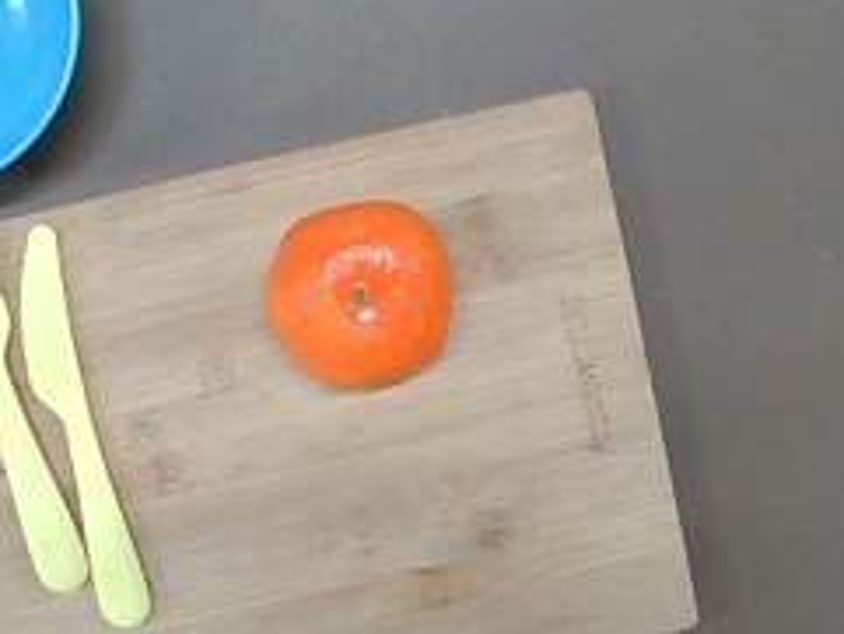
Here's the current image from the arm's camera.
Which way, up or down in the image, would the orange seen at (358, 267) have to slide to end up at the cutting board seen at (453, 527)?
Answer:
down
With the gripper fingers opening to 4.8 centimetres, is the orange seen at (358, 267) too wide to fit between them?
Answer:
yes
